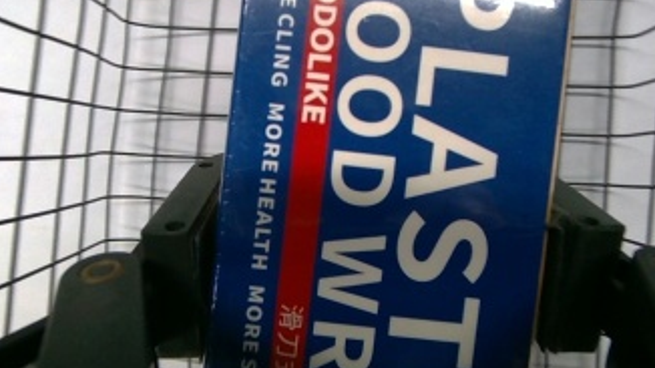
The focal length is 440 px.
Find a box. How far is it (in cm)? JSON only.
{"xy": [400, 75], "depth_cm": 6.6}
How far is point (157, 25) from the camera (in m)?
0.137
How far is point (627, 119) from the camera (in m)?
0.117
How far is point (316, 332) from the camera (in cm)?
6.8
